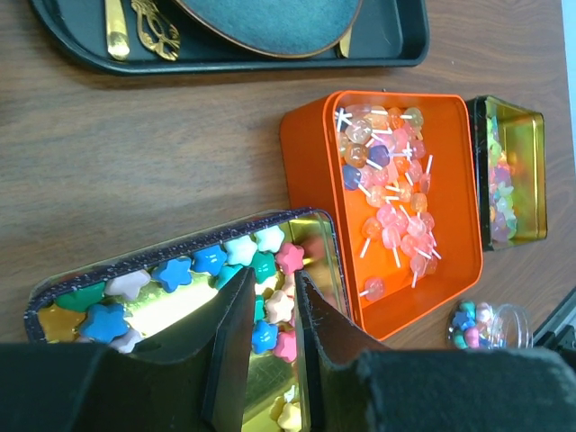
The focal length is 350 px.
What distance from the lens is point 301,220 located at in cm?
25.3

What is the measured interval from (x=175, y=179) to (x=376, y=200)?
0.189 m

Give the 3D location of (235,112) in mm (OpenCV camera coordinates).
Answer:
(-42, -77, 252)

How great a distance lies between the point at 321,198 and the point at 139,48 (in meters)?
0.149

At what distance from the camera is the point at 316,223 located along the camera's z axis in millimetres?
242

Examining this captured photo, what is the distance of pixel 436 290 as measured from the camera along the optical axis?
0.343 meters

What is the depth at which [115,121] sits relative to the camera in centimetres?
20.5

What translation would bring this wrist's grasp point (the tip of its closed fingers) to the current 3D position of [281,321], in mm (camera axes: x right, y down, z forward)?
(-1, 50, 107)

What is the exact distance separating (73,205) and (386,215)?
25.9cm

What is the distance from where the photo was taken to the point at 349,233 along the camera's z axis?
23.8cm

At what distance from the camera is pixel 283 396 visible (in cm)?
26.9

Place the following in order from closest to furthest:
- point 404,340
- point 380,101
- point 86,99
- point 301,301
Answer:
1. point 301,301
2. point 86,99
3. point 380,101
4. point 404,340

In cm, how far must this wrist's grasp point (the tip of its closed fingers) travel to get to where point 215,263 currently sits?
8.8

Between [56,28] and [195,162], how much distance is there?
99 millimetres

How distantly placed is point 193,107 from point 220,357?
0.629ft

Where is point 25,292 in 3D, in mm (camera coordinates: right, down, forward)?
(-139, 38, 179)

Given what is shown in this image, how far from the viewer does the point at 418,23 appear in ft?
1.174

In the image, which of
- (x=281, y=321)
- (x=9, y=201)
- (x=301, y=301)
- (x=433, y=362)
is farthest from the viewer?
(x=281, y=321)

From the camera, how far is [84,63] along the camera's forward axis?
0.180 metres

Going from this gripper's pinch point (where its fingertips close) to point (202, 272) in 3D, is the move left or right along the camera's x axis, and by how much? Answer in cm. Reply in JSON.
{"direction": "left", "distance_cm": 5.0}

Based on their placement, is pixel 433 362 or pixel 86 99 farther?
pixel 86 99

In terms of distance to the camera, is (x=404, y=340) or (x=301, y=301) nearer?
(x=301, y=301)

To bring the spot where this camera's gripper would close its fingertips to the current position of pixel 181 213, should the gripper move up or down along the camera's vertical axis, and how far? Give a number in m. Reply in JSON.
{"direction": "up", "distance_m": 0.028}

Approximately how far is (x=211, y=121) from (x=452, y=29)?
36.2 cm

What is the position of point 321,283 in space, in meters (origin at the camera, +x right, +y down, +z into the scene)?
(0.020, 0.047, 0.256)

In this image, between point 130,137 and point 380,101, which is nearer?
point 130,137

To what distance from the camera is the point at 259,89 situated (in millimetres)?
265
